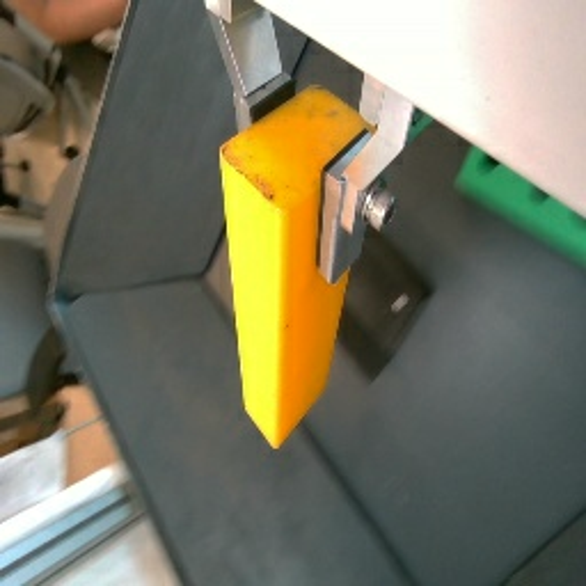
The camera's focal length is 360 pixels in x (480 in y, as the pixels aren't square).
<question>What is the Euclidean distance between the spot at pixel column 120, row 113 and the spot at pixel column 571, row 362?
a. 1134mm
b. 583mm</question>
<answer>b.</answer>
<question>What is the distance between the camera and the spot at pixel column 122, row 387?
a. 302mm
b. 526mm</question>
<answer>b.</answer>
<question>Compute the depth of the spot at pixel column 534, row 305 in camera coordinates.
a. 173mm
b. 751mm
c. 1563mm
d. 360mm</question>
<answer>d.</answer>
<question>Checking: how far is the spot at pixel column 571, row 362 from my camera right now?
a. 346mm
b. 167mm</question>
<answer>a.</answer>
<question>From the camera, how far is the spot at pixel column 204, row 463?
a. 1027mm
b. 484mm</question>
<answer>b.</answer>
<question>I want to know how far the spot at pixel column 264, row 479 is from the camera.
a. 768mm
b. 475mm</question>
<answer>b.</answer>
